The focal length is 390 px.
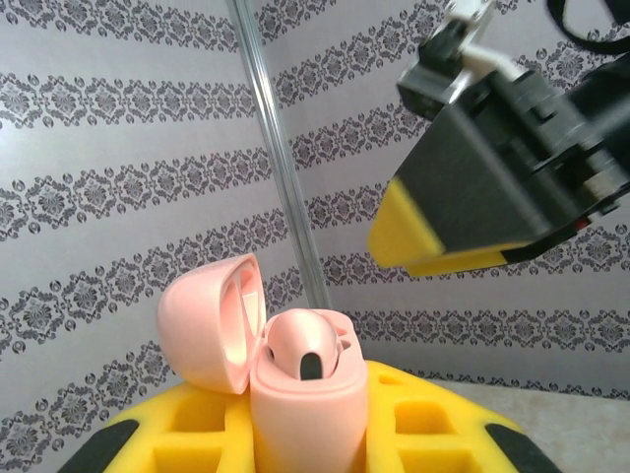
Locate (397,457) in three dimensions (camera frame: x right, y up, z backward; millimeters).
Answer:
(13, -31, -54)

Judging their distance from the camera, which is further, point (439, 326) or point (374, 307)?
point (374, 307)

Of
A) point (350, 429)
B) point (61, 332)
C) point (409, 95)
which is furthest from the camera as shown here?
point (61, 332)

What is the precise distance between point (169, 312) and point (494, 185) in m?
0.117

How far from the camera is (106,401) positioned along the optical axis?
53.5 centimetres

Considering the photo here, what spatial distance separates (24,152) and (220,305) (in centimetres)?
56.9

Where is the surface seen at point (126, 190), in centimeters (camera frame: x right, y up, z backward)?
(-28.0, 7.6, -59.4)

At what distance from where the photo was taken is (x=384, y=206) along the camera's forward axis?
157mm

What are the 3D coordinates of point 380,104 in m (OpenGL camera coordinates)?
(0.131, 0.245, -0.702)

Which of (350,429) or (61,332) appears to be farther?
(61,332)

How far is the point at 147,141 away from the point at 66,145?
0.408 feet

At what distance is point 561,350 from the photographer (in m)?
0.635

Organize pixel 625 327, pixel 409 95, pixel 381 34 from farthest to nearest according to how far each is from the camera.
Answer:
pixel 381 34 > pixel 625 327 > pixel 409 95

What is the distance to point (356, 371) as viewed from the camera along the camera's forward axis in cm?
6.4

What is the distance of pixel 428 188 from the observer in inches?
5.70

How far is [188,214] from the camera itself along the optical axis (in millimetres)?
675

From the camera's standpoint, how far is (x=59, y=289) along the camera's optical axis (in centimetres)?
50.7

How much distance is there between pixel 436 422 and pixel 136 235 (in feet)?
1.989

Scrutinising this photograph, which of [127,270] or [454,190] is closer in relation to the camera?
[454,190]

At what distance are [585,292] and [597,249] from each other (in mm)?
70

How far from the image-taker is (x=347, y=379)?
62 mm

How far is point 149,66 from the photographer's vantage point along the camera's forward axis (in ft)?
2.129

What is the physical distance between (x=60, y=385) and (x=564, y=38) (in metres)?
0.819
